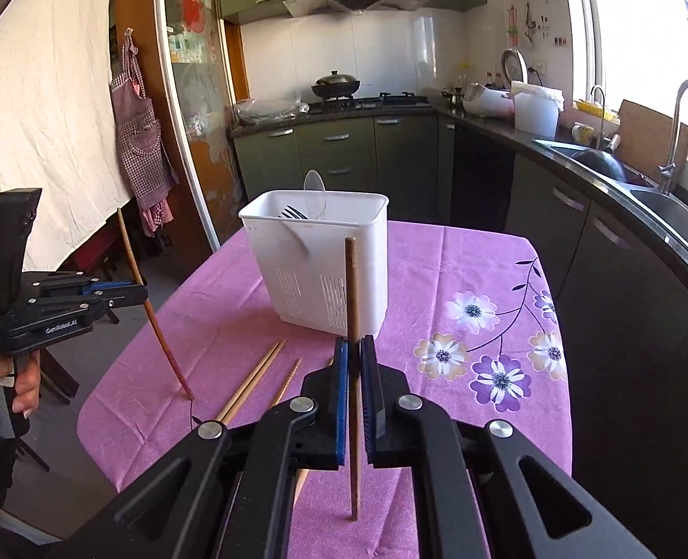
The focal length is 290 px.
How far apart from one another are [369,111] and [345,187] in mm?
525

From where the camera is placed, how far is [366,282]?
0.274m

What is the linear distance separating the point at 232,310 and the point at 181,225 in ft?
4.053

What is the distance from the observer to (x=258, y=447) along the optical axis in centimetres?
6.3

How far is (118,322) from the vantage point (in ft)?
4.892

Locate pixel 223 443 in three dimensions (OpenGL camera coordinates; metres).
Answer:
(-0.033, -0.045, -0.066)

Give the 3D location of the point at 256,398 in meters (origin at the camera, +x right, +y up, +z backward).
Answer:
(-0.096, -0.130, -0.290)

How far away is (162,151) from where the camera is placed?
1.109 m

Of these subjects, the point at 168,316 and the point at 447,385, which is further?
the point at 168,316

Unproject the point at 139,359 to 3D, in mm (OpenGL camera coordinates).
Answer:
(-302, -118, -341)

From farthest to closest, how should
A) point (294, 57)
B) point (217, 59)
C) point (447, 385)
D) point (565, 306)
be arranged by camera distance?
point (294, 57) → point (217, 59) → point (565, 306) → point (447, 385)

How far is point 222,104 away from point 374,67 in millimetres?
1138

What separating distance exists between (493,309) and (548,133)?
108.8 cm

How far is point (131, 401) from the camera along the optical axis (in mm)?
284

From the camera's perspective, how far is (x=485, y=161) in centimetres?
107.4

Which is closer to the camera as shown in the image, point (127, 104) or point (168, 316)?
point (168, 316)

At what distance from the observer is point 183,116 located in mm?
1081

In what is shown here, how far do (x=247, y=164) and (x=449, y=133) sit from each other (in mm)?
1255

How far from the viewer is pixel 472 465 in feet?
0.209

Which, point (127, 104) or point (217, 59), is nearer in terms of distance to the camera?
point (127, 104)

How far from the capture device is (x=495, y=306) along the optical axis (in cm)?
35.2

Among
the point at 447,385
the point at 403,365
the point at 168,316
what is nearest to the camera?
the point at 447,385

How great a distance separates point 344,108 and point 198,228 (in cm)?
113.7
